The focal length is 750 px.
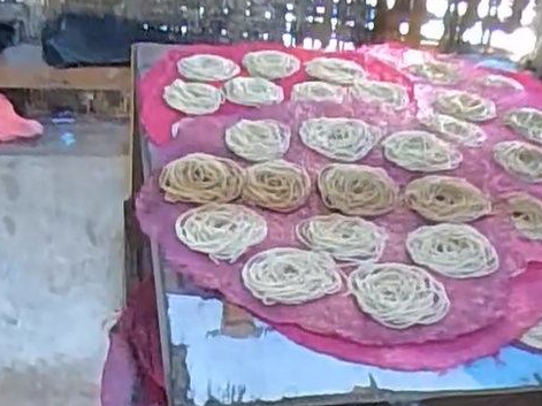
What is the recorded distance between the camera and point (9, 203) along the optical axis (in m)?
1.17

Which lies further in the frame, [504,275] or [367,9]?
[367,9]

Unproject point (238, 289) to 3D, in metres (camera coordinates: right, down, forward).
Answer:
(-0.026, 0.069, 0.595)

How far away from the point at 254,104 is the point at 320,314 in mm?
346

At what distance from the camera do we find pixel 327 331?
1.865 feet

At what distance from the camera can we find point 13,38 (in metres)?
1.18

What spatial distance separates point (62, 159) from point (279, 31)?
0.41 m

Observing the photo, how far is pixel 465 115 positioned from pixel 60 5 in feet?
2.15

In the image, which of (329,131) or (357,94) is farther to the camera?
(357,94)

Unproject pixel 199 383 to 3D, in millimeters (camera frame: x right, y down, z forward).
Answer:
(-49, 124, 510)

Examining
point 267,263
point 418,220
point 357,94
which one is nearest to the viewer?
point 267,263

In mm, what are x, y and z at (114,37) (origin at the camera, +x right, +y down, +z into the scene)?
(-245, -258, 1167)

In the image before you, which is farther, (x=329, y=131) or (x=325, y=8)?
(x=325, y=8)

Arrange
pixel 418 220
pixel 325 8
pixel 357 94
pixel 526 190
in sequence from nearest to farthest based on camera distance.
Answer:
pixel 418 220 → pixel 526 190 → pixel 357 94 → pixel 325 8

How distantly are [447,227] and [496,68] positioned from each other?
0.45 m

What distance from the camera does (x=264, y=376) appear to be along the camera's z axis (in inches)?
20.64

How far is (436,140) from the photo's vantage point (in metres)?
0.81

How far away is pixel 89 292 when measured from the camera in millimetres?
1299

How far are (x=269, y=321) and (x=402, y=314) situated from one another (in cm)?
10.6

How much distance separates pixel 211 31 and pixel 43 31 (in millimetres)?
270

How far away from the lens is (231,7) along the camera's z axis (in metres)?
1.24

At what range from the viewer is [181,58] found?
0.95m

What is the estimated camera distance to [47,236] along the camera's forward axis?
1.21 metres
